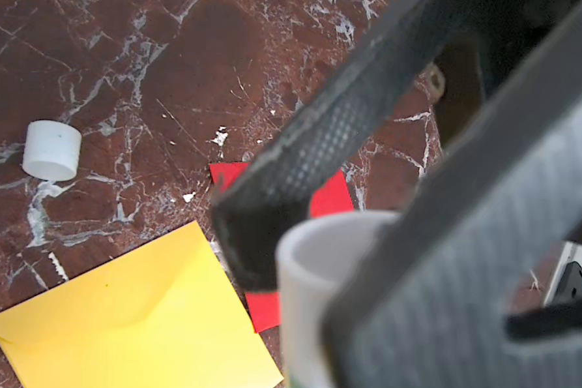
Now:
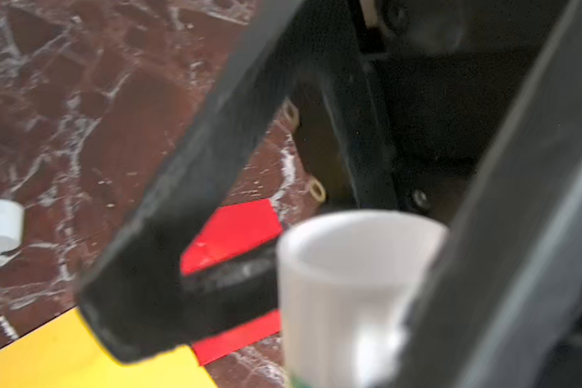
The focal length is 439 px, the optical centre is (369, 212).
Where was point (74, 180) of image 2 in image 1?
[136, 110]
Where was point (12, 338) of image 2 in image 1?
[62, 278]
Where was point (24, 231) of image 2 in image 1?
[81, 160]
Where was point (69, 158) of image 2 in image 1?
[132, 85]
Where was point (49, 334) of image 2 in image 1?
[101, 279]
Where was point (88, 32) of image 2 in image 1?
out of view
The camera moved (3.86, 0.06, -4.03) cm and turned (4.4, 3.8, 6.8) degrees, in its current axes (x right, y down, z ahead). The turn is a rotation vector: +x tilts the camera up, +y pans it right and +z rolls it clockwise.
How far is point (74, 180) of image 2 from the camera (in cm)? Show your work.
Match in image 1: (136, 110)
Lens distortion: small, but non-square pixels can throw off triangulation
Depth: about 31.6 cm
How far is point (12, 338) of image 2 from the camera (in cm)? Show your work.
Match in image 1: (62, 278)
Lens distortion: small, but non-square pixels can throw off triangulation
Depth: about 25.5 cm
